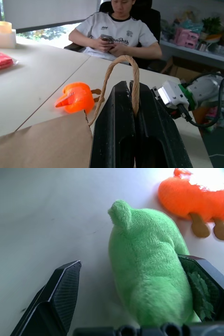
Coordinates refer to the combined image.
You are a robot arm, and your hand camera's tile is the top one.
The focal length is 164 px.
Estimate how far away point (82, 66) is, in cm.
63.4
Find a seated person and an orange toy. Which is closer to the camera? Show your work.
Seated person: at (119, 26), depth ≈ 110.4 cm
Orange toy: at (76, 97), depth ≈ 38.0 cm
Compare the depths: 38.0 < 110.4
Closer: orange toy
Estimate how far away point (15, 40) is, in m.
0.650
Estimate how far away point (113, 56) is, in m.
1.046
